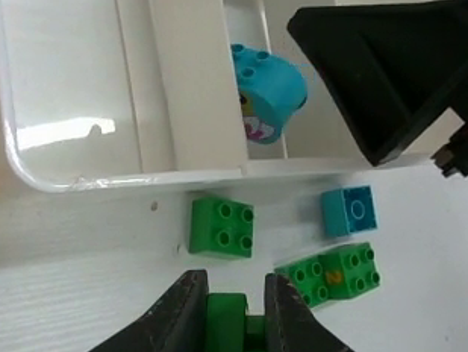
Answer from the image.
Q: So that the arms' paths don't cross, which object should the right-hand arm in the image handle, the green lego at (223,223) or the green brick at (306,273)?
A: The green brick
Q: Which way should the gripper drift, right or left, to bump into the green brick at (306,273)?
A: Right
